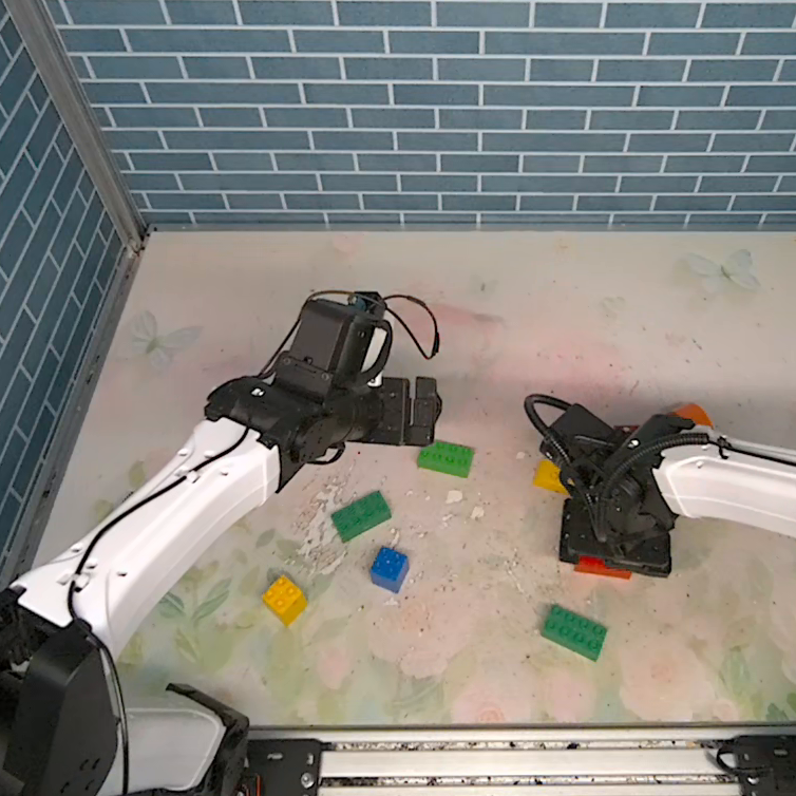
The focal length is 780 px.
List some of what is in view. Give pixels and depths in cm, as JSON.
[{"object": "small yellow lego brick", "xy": [288, 602], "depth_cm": 83.3}, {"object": "small blue lego brick", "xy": [390, 568], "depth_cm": 85.6}]
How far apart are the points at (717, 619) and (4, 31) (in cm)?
108.2
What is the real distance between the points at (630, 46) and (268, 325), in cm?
63.1
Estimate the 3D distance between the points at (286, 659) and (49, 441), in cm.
46.6
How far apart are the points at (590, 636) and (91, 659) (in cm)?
56.1
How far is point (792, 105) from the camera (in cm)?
109.5
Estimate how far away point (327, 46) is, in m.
1.022
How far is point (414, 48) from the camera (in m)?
1.025
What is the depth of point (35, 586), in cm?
44.0
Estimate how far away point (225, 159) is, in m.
1.172
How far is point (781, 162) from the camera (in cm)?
117.6
